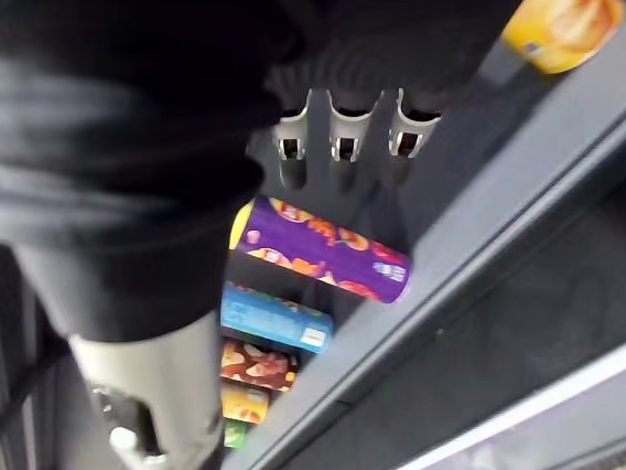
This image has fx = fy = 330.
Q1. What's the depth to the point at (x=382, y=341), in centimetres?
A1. 39.3 cm

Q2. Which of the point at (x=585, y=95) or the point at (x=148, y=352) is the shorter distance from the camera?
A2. the point at (x=148, y=352)

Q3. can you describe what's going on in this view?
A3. a robot's wrist camera is looking at a row of colorful tubes and packages on a dark grey shelf or ledge. a big black and light grey piece of equipment blurs across the left side, and three pale grey fingertips show near the top. the picture looks tilted, with the shelf edge running diagonally.

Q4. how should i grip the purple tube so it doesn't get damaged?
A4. gently, around its middle

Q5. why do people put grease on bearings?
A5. it cuts down friction and wear so the parts turn smoothly and last longer.

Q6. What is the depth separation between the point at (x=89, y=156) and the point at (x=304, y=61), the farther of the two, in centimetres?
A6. 2.3 cm

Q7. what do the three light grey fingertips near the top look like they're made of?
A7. metal or hard plastic

